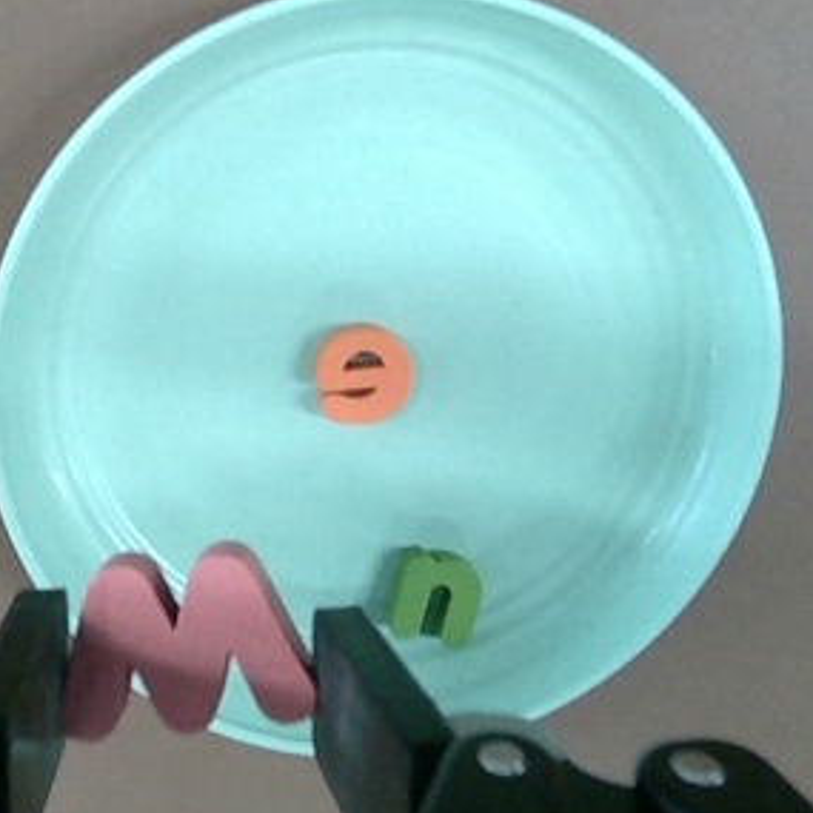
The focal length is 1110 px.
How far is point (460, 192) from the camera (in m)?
0.28
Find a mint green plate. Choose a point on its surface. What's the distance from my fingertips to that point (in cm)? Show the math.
Where the fingertips would meet: at (205, 657), depth ≈ 16.4 cm
Mint green plate: at (437, 164), depth ≈ 27.8 cm
Ahead = object depth - fingertip depth = 27.8 - 16.4 = 11.4 cm
Right of the fingertips ≈ 5.1 cm
Down from the fingertips ≈ -8.3 cm
Total distance = sqrt(ahead^2 + right^2 + down^2) = sqrt(11.4^2 + 5.1^2 + (-8.3)^2) = 15.0 cm
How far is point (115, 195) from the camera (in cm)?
26.5
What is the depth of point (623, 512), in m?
0.30
